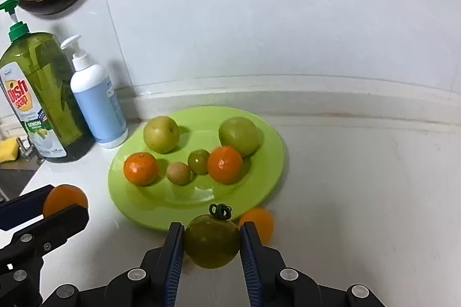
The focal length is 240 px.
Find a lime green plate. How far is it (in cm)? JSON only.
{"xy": [163, 202], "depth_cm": 26.4}
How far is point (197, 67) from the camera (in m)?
0.35
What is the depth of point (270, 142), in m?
0.29
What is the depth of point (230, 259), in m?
0.11
